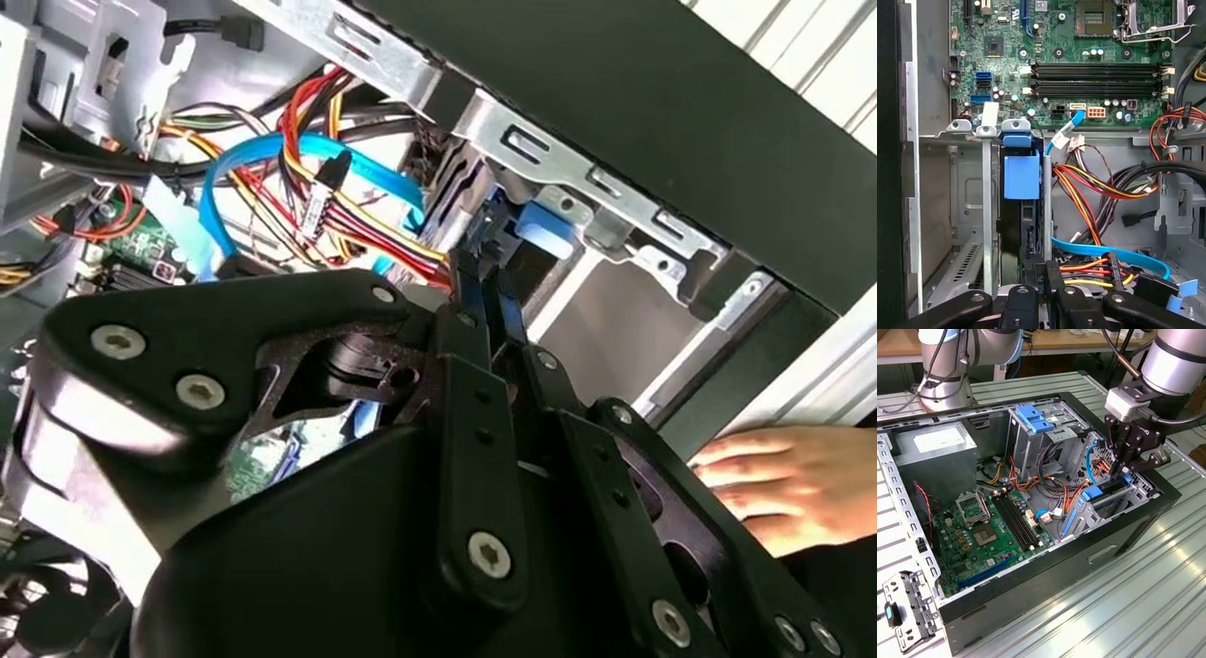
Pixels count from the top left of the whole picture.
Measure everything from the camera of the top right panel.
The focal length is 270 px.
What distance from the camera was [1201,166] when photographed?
0.24 m

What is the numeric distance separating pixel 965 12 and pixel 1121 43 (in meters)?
0.18

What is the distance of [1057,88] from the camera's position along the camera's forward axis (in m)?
0.30

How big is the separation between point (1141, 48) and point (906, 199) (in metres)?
0.29

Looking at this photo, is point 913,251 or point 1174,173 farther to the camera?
point 1174,173

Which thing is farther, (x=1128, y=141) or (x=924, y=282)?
(x=1128, y=141)

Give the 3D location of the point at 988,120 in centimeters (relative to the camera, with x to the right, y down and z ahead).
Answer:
(-4.8, -3.9, 24.0)

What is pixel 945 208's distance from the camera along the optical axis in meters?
0.28

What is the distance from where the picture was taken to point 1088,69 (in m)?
0.30

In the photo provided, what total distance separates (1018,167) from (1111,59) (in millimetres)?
208

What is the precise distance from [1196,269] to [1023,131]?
228 millimetres

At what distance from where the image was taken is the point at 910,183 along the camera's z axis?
5.96 inches

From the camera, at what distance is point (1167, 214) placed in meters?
0.28

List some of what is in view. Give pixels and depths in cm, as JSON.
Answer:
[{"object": "disk", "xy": [1020, 178], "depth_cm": 16.5}]

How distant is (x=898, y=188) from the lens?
144 millimetres

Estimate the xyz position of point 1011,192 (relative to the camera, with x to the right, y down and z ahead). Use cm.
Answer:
(-1.8, 1.7, 16.5)

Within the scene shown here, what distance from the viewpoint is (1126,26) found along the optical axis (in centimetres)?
30.2

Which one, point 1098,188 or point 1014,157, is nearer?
point 1014,157
